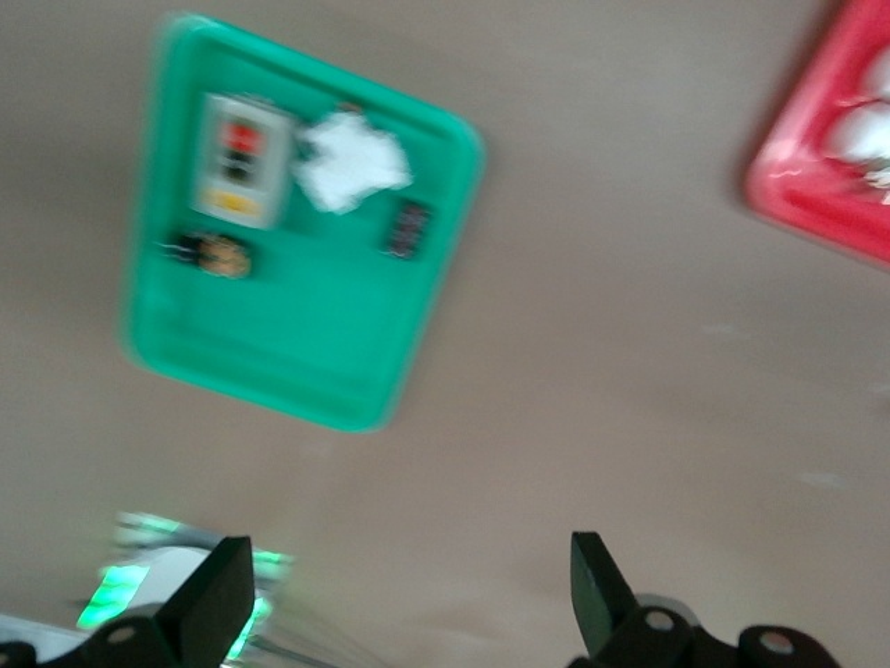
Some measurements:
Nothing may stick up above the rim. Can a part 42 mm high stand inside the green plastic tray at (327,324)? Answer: No
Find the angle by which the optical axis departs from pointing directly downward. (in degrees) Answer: 25 deg
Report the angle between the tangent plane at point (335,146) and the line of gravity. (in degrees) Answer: 86 deg
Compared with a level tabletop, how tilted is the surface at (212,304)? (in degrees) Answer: 1 deg
